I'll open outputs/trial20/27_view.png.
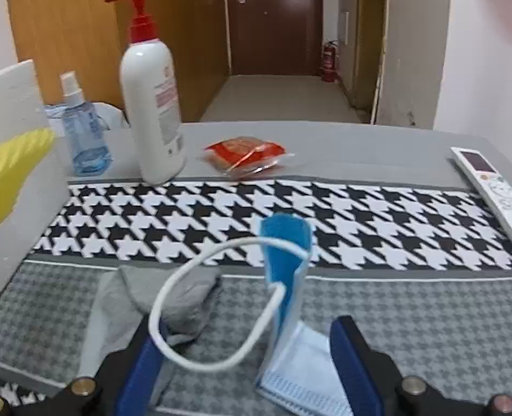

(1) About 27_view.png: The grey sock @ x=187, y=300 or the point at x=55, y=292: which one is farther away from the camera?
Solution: point at x=55, y=292
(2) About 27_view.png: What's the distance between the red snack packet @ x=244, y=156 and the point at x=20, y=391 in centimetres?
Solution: 28.4
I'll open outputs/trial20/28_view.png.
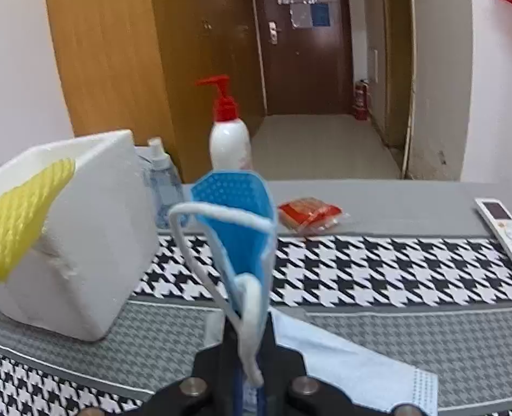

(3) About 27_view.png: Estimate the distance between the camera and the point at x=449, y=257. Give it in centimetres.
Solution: 24.0
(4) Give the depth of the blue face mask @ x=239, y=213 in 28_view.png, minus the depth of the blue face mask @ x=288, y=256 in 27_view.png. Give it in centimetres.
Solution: -4.5
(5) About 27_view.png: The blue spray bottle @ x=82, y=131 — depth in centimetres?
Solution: 34.3
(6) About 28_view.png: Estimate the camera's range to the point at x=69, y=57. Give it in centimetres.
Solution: 133.7
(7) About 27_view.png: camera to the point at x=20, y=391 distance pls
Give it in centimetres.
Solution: 15.1
